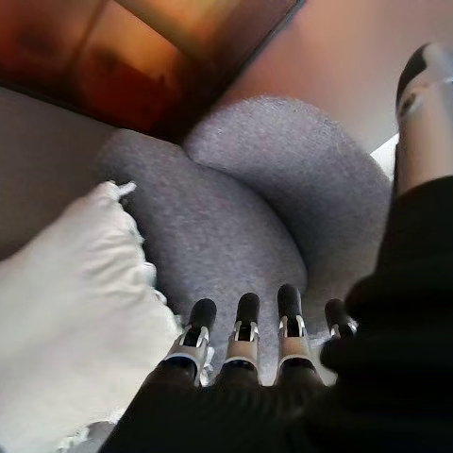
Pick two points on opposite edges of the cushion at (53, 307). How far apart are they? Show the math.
True span ~ 32.2 cm
Endpoints: (20, 251), (114, 411)
Span in the image = sqrt((114 - 20)**2 + (411 - 251)**2) = 186 px
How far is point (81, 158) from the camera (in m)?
1.03
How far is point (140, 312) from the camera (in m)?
0.48
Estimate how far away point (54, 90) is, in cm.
104.9
